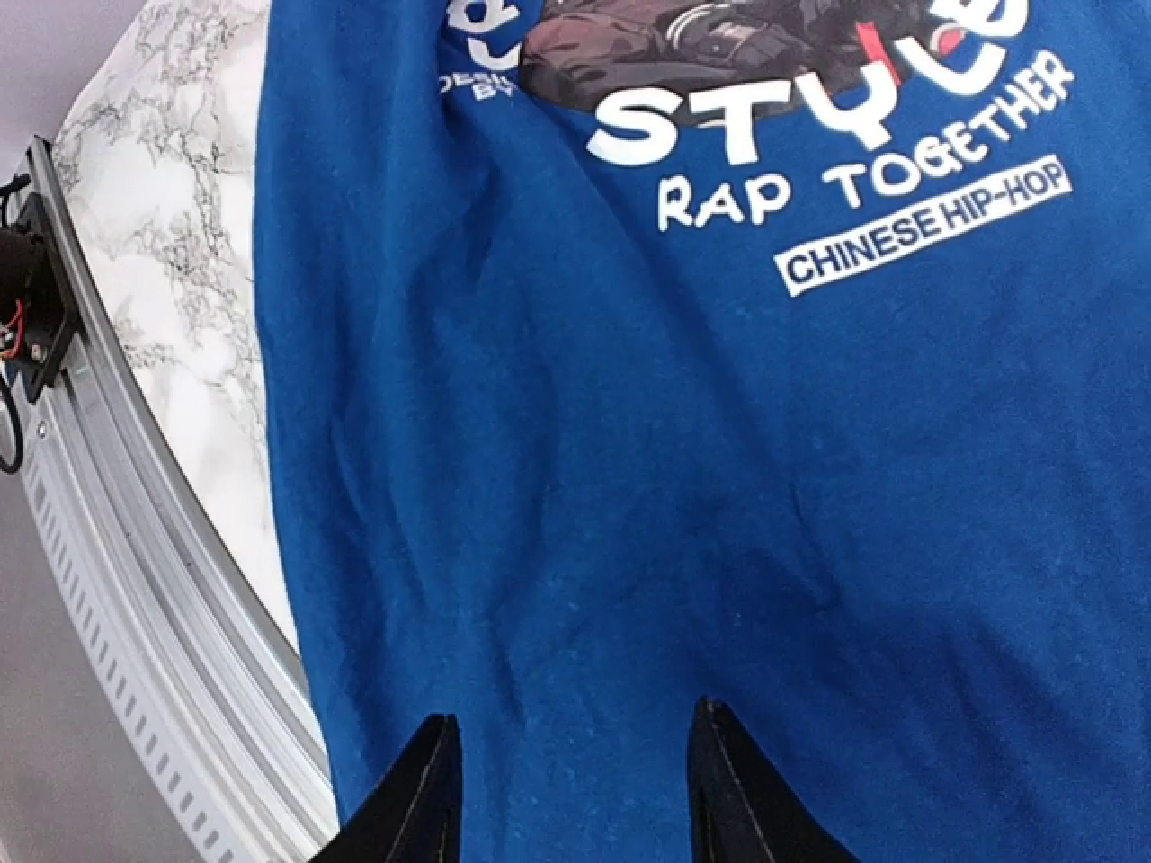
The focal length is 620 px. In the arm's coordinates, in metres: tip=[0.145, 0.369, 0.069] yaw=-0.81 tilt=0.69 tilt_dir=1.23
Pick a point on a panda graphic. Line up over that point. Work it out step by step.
Panda graphic: at (588, 49)
Spot straight below the gripper: (647, 665)
Error right in the picture ≈ -0.009 m
Error up in the picture ≈ 0.185 m
Picture right, in the arm's axes = (cos(yaw), sin(yaw)) = (cos(-0.81), sin(-0.81)) = (0.689, -0.724)
Picture up, in the arm's axes = (-sin(yaw), cos(yaw)) = (0.724, 0.689)
Move = error right * picture right + error up * picture up = -0.009 * (0.689, -0.724) + 0.185 * (0.724, 0.689) = (0.128, 0.134) m
New position = tip + move = (0.145, 0.369) + (0.128, 0.134) = (0.273, 0.503) m
Distance to move = sqrt(0.128^2 + 0.134^2) = 0.185 m
Lined up to begin with (within 0.02 m)? 0.185 >= 0.02, so no
